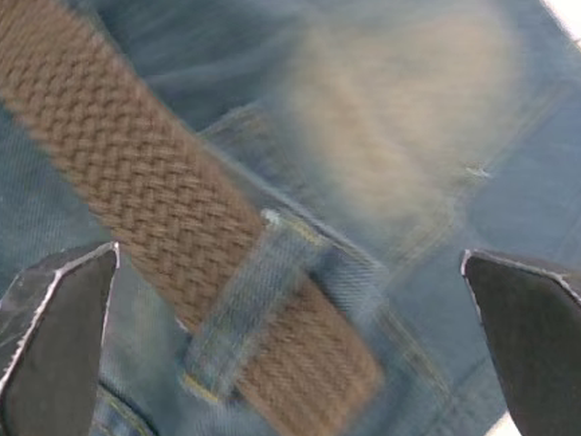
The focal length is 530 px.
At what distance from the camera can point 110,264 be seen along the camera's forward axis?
89 mm

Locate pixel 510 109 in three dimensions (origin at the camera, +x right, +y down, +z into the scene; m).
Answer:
(0.080, -0.040, 0.194)

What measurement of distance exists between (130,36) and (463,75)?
11.6 cm

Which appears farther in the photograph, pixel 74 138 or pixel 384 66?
pixel 384 66

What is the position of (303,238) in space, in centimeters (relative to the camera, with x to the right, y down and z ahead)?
(0.3, 0.5, 13.2)

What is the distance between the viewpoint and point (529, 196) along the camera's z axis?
189 mm

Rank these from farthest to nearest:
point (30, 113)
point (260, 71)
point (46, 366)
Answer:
point (260, 71) → point (30, 113) → point (46, 366)

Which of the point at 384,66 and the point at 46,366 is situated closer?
the point at 46,366

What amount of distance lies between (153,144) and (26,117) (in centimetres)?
3.0

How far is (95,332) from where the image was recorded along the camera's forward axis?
0.269 feet

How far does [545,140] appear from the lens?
0.197 meters

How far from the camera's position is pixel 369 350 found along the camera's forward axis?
0.152 metres

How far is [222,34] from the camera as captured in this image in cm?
16.9

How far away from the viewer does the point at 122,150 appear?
0.122 m

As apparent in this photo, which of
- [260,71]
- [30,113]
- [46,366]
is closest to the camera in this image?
[46,366]

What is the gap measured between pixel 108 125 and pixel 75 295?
0.061 meters

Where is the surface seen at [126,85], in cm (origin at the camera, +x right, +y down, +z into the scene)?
(-4.1, -3.3, 12.6)

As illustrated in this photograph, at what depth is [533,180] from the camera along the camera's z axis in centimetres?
19.1

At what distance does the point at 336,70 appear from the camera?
0.167 meters

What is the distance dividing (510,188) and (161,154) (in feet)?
0.409

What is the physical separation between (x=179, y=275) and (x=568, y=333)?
0.272ft

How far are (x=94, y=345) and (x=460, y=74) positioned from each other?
158 millimetres

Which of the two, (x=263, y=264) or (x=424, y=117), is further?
(x=424, y=117)
